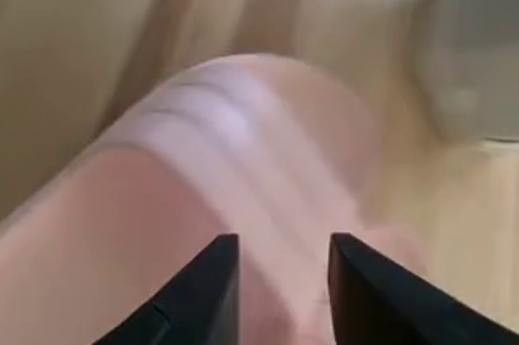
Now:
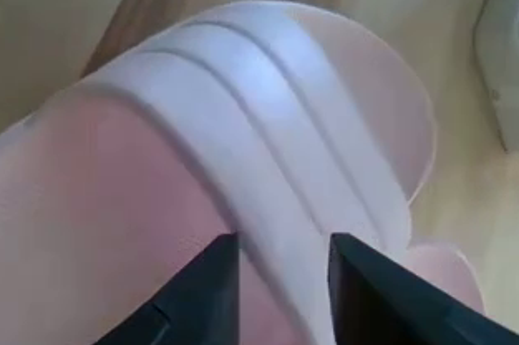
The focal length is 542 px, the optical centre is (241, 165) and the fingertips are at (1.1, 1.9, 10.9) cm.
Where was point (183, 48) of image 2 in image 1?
[174, 108]
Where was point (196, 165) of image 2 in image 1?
[192, 191]
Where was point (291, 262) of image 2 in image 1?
[273, 262]
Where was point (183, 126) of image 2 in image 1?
[180, 165]
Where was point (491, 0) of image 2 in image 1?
[422, 21]
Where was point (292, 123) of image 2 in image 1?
[260, 153]
